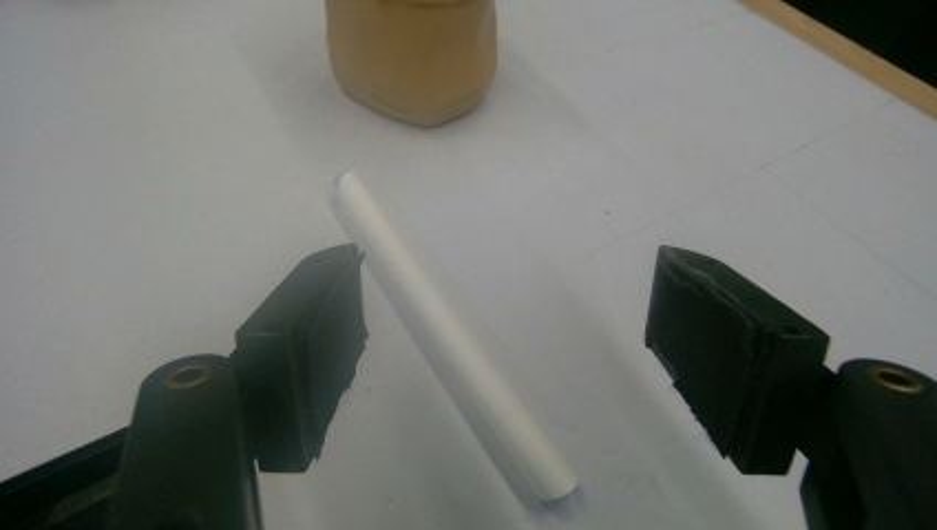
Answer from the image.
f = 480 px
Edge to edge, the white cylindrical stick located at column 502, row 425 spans 1.8 cm.
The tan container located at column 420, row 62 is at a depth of 20.8 cm.
